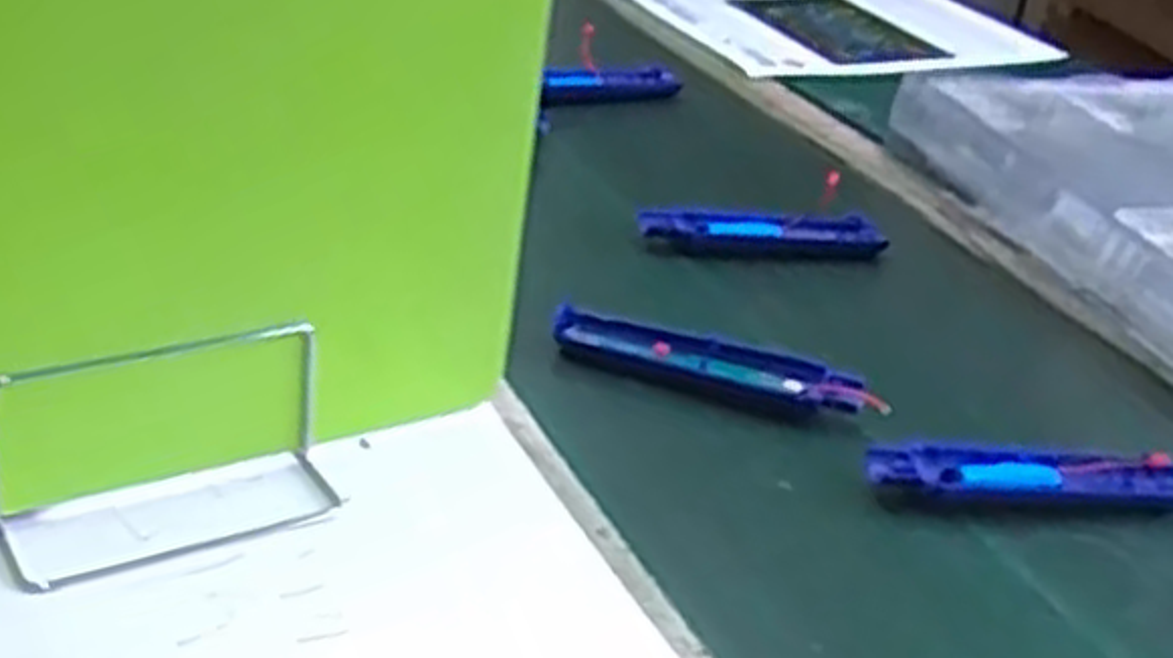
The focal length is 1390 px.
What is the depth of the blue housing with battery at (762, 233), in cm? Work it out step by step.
Edge pixels: (639, 230), (887, 238)
Actual span ≈ 17.0 cm
Apparent span = √((887 - 639)² + (238 - 230)²) = 248 px
Distance from the camera = focal length · actual span / apparent span = 1390 · 17.0 / 248 = 95.3 cm
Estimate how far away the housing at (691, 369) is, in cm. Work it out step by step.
Edge pixels: (553, 331), (866, 405)
Actual span ≈ 18.3 cm
Apparent span = √((866 - 553)² + (405 - 331)²) = 322 px
Distance from the camera = focal length · actual span / apparent span = 1390 · 18.3 / 322 = 79.0 cm
